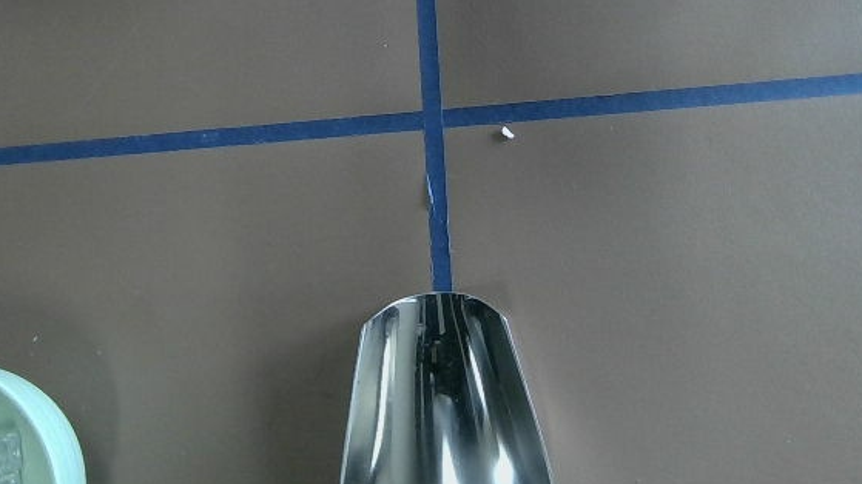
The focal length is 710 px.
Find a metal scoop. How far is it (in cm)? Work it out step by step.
Position in the image: (446, 477)
Endpoints: (347, 429), (537, 429)
Size in pixels = 537 - 347 = 190 px
Real size ~ 8.9 cm
Distance = focal length * real size / size in pixels = 710 * 8.9 / 190 = 33.3 cm
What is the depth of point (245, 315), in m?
0.373
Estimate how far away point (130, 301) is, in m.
0.380
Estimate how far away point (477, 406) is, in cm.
33.5
